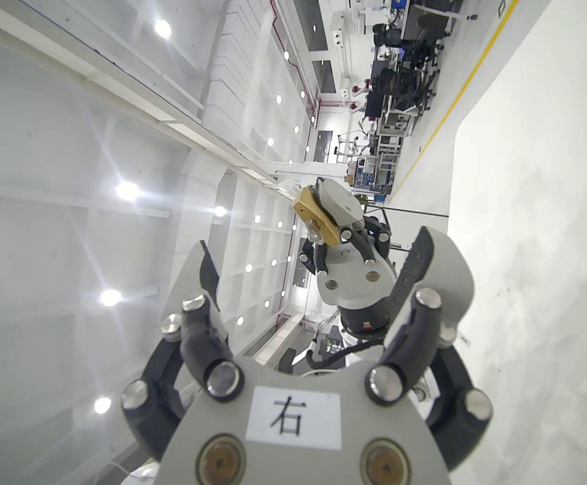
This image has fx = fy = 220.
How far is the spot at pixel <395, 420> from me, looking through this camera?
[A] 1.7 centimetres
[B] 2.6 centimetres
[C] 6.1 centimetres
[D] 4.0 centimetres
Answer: [C] 6.1 centimetres
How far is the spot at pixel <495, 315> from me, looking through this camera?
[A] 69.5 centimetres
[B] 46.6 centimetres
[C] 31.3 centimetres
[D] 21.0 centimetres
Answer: [C] 31.3 centimetres
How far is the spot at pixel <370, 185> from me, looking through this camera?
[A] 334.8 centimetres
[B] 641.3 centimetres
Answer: [B] 641.3 centimetres
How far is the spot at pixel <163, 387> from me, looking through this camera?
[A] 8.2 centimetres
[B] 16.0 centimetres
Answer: [A] 8.2 centimetres
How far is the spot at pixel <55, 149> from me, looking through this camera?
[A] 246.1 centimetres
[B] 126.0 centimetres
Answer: [A] 246.1 centimetres
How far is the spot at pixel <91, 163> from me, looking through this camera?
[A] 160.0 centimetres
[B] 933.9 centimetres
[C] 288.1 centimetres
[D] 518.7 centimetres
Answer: [C] 288.1 centimetres
